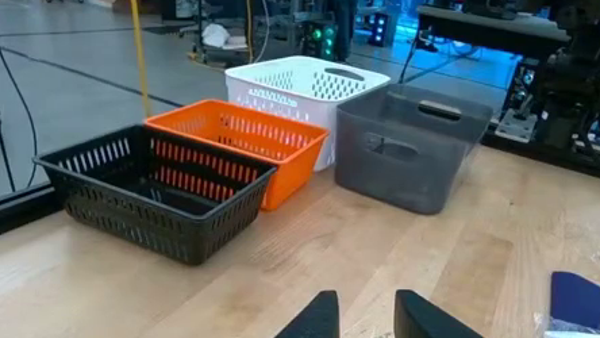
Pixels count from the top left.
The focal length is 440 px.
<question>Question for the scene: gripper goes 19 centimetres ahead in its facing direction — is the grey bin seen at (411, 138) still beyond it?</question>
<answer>Yep</answer>
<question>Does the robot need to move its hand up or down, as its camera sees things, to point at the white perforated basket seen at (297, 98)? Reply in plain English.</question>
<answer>The answer is up.</answer>
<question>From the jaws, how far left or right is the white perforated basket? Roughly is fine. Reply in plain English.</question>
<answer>Roughly 4 centimetres to the left.</answer>
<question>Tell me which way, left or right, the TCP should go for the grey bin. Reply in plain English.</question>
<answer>Should be right.</answer>
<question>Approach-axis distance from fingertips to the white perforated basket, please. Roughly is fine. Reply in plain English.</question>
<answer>About 37 centimetres.</answer>
